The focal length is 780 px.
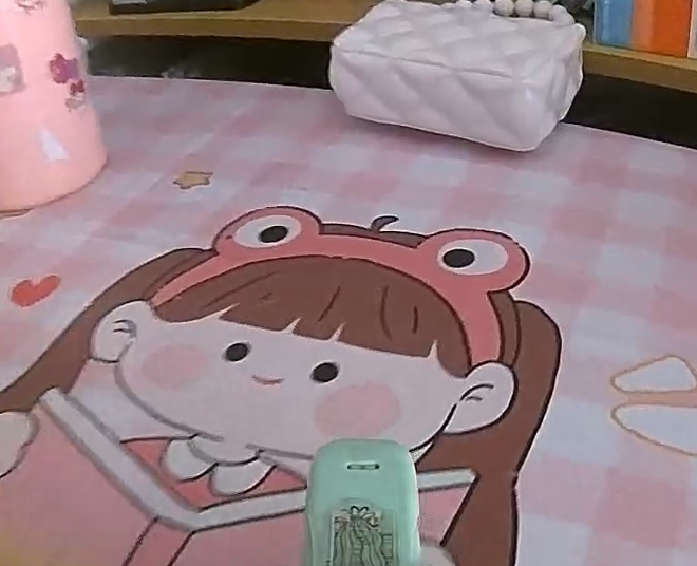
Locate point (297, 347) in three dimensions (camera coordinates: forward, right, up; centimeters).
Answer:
(29.3, -1.9, -2.4)

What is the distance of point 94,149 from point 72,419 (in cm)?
20.6

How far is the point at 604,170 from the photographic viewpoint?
387 millimetres

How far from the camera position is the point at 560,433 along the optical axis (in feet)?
0.81

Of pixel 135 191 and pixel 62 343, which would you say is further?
pixel 135 191

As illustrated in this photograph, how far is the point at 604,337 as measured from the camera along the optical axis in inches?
11.17

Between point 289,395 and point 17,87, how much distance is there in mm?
232

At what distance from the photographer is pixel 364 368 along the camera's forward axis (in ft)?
0.92

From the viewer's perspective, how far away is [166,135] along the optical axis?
468 mm

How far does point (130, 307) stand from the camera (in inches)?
12.80

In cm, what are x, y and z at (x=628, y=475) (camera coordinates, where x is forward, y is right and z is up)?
(22.9, 8.7, -5.8)

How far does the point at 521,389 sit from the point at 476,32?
21.6 centimetres

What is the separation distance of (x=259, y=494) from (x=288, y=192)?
191 mm

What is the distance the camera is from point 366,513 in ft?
0.45

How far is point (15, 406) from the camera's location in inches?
11.08

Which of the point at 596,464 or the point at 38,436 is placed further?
the point at 38,436

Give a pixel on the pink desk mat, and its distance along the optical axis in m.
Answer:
(595, 293), 0.306 m
